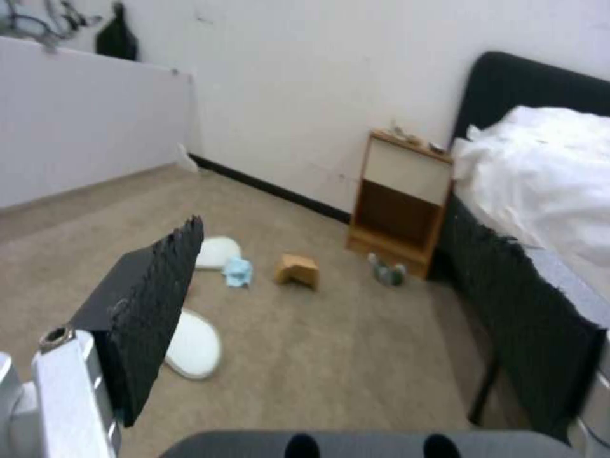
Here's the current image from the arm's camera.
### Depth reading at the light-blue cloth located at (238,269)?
104.9 centimeters

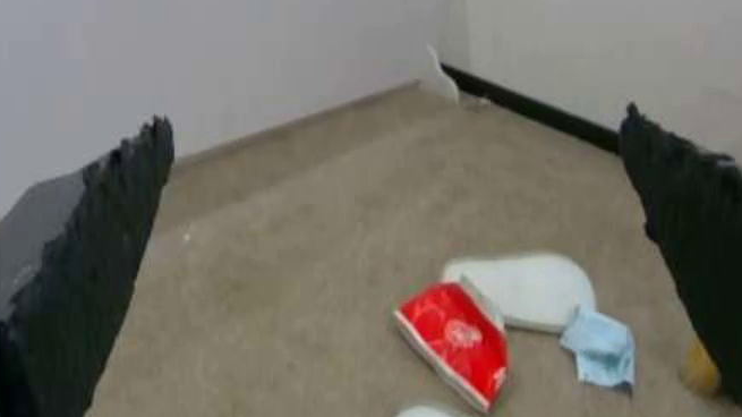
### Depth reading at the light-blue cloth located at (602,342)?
78.7 centimeters

